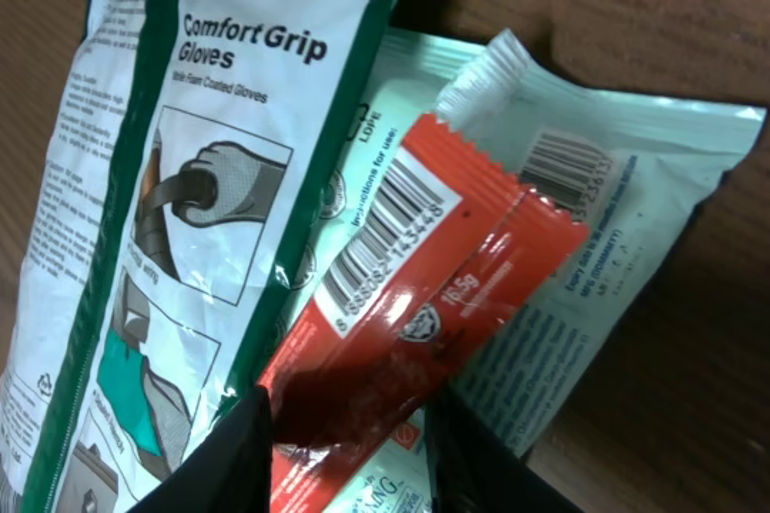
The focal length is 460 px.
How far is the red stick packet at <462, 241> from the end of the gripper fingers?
Approximately 4.7 cm.

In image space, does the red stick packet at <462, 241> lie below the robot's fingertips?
No.

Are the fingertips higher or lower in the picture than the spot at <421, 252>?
Lower.

